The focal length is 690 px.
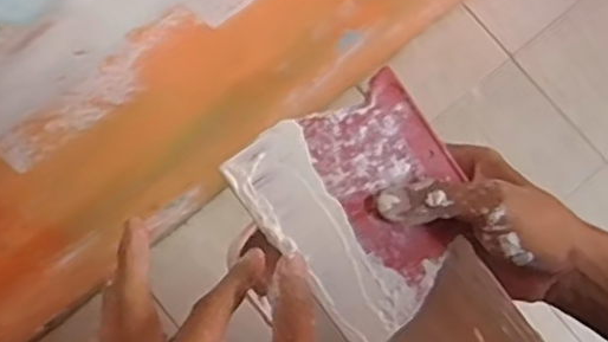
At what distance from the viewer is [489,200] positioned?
351mm

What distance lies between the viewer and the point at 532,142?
4.799ft

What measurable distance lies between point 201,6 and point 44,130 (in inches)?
7.57

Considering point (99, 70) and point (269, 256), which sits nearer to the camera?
point (269, 256)

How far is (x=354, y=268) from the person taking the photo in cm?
36.1

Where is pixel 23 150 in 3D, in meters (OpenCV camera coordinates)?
(-0.269, -0.019, 0.673)

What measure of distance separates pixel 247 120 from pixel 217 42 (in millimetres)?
413

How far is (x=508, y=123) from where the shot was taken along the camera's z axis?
4.809ft

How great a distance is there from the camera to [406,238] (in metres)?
0.369

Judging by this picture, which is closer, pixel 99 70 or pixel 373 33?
pixel 99 70

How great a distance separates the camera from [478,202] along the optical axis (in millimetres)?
352

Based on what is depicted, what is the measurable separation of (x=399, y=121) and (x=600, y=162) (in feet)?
3.997

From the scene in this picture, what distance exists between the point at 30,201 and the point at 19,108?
0.186 metres

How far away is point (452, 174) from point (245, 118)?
0.818 m

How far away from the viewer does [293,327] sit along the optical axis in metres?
0.305

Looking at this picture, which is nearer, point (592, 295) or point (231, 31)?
point (592, 295)

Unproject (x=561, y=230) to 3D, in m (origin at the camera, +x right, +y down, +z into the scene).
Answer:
(0.137, 0.031, 0.365)

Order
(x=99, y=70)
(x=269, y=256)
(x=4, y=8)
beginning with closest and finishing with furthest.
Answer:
1. (x=269, y=256)
2. (x=4, y=8)
3. (x=99, y=70)

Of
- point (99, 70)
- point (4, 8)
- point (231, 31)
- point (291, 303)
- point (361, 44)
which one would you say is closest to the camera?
point (291, 303)

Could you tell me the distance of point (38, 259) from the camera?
1.007 meters

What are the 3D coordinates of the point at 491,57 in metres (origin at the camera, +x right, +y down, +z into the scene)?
(0.410, -0.248, 1.513)

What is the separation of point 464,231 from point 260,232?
0.111 m

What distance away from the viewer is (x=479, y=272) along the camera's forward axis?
1.269 ft
